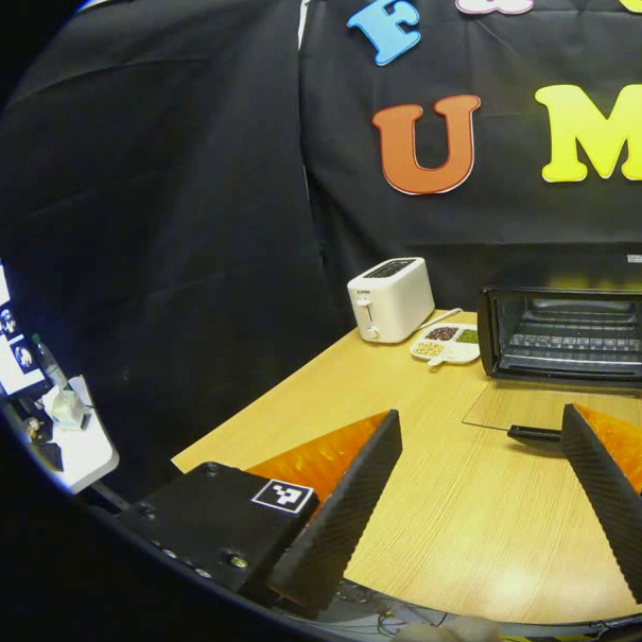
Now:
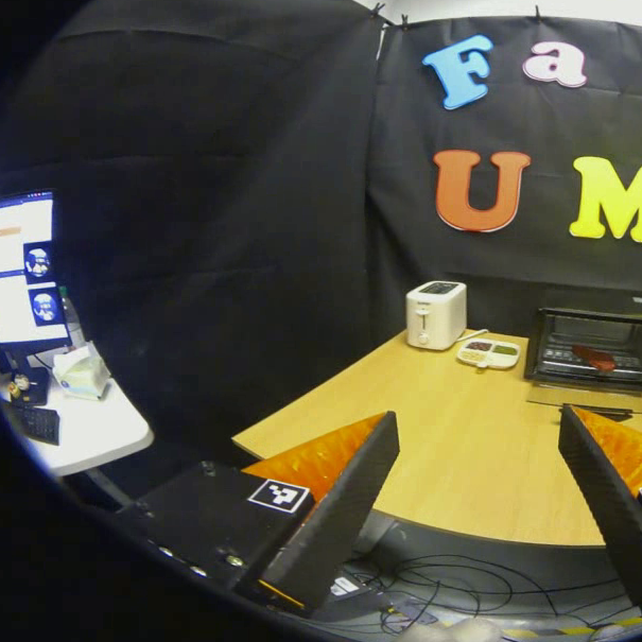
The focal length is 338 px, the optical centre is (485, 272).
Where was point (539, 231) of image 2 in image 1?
[506, 182]
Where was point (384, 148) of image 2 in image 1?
[319, 121]
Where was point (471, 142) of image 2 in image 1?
[411, 95]
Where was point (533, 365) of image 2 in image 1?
[493, 360]
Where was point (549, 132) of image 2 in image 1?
[499, 66]
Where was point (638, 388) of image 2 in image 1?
[636, 386]
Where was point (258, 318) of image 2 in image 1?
[219, 327]
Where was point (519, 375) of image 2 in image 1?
[481, 372]
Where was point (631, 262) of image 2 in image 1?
[629, 206]
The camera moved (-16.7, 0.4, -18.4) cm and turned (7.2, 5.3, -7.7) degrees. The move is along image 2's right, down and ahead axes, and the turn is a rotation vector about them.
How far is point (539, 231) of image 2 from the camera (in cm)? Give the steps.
In image 1: (506, 182)
Lens distortion: too large to triangulate
Depth by eye ≈ 102.8 cm
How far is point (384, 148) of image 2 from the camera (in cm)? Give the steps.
In image 1: (319, 121)
Lens distortion: too large to triangulate
Depth by eye ≈ 102.1 cm
